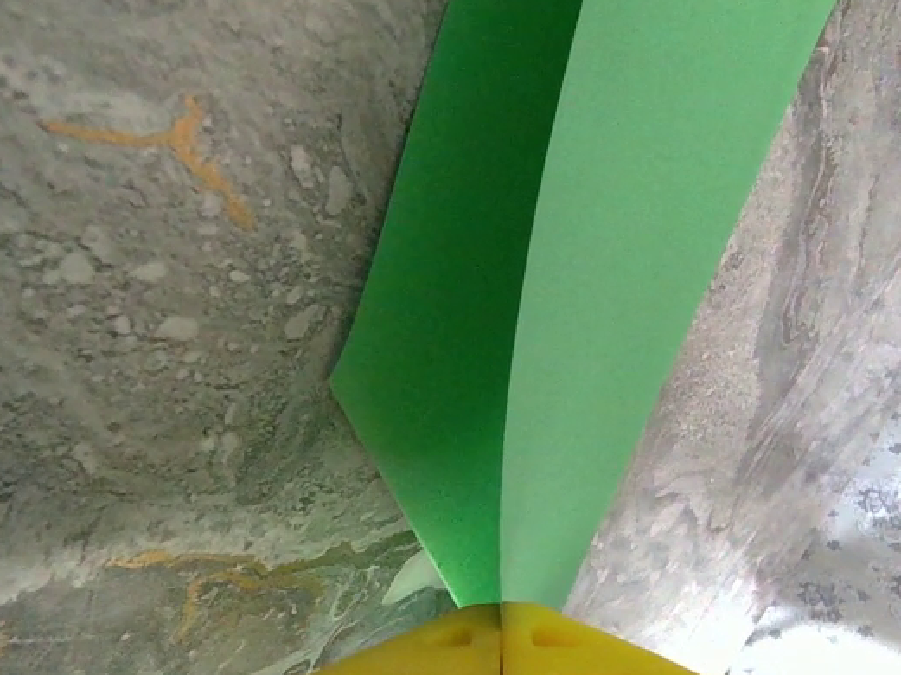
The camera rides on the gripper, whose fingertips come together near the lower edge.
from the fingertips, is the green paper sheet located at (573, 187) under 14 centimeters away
Yes
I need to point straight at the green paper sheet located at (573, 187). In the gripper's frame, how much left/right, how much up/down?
Right: 0.9 centimeters and up: 5.8 centimeters
